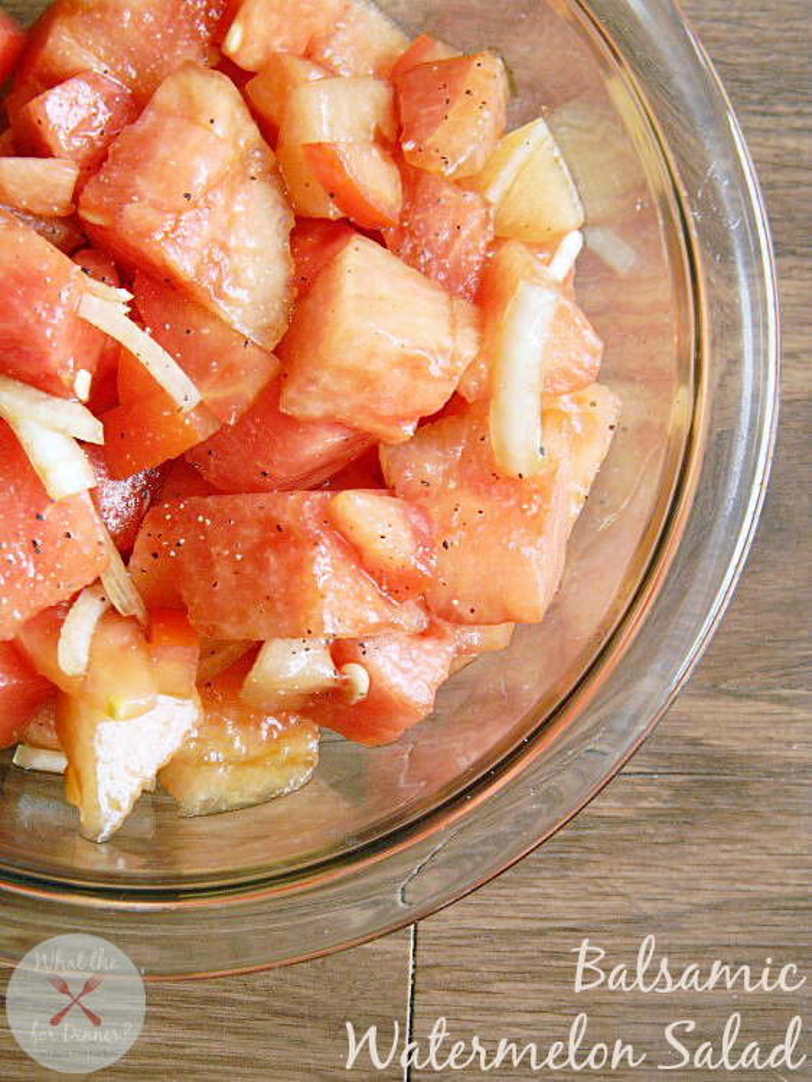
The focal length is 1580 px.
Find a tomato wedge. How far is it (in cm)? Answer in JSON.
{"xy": [358, 181], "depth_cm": 28.6}
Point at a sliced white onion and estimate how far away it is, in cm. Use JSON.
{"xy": [521, 381], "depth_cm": 28.6}
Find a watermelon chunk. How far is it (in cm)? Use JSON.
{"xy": [263, 570], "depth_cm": 28.1}
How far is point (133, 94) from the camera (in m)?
0.30
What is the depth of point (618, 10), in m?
0.31
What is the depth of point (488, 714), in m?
0.32
